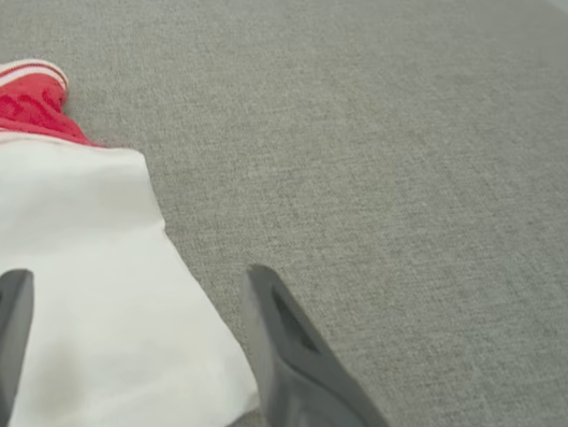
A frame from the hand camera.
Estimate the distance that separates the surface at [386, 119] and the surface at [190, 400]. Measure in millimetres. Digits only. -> 147
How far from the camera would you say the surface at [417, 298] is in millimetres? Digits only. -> 170
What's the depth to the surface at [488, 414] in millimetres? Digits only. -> 146
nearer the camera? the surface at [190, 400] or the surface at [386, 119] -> surface at [190, 400]
